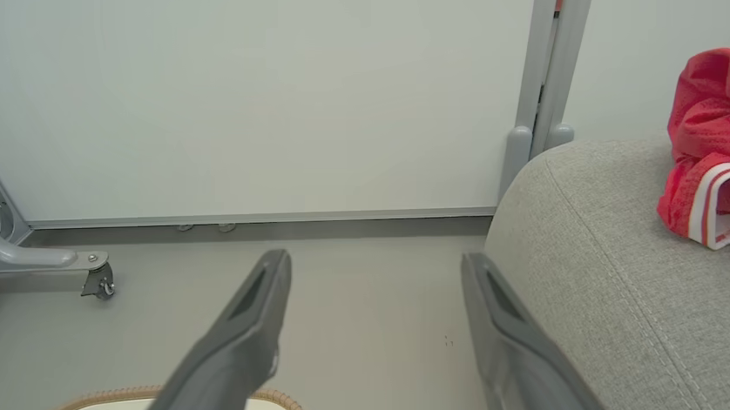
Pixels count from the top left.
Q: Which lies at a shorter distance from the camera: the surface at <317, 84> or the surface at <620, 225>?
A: the surface at <620, 225>
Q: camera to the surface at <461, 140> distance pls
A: 73.3 cm
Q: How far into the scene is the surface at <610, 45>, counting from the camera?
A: 64.5 cm
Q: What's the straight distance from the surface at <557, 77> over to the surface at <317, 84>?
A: 37.4 cm
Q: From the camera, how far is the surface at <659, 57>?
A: 65.1 cm
